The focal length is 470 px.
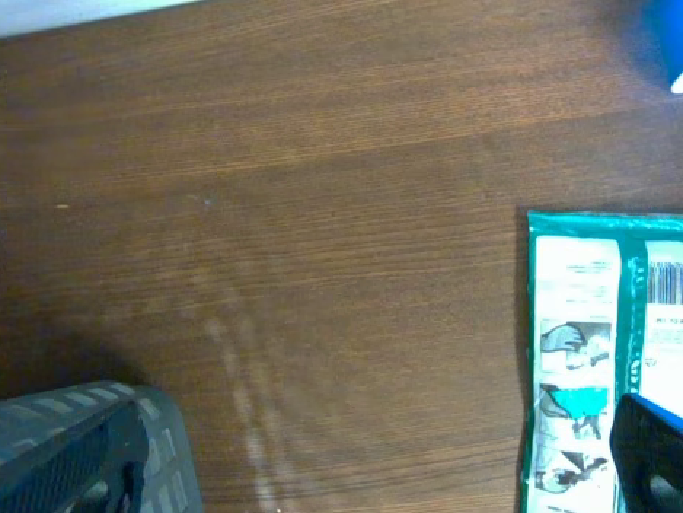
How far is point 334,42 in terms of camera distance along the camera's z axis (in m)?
0.39

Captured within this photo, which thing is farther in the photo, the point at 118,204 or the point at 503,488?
the point at 118,204

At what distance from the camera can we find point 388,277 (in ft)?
1.23

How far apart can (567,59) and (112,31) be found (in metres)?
0.38

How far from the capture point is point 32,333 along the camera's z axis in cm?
41.6

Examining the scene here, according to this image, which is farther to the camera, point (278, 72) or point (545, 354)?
point (278, 72)

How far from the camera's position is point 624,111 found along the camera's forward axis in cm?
35.2

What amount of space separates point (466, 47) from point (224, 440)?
1.219ft

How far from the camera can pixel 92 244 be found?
412 mm

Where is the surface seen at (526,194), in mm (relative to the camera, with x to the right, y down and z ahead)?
(146, -49, 361)

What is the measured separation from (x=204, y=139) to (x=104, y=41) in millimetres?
124

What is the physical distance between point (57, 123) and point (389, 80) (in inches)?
11.18

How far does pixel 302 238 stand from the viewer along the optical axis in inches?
15.17

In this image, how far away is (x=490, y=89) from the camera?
14.51 inches

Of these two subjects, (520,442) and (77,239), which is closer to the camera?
(520,442)

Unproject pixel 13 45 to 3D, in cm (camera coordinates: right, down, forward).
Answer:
(-28.1, -18.1, 42.9)

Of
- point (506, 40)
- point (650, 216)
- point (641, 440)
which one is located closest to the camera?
point (641, 440)

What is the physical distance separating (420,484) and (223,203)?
0.27 metres

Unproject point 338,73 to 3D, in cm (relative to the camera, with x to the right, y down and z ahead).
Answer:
(-0.2, -14.9, 38.7)

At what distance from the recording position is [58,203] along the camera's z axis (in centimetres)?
41.8

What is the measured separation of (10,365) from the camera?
0.42m

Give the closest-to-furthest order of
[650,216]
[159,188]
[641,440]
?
[641,440]
[650,216]
[159,188]

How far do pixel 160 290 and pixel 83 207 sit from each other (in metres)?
0.10
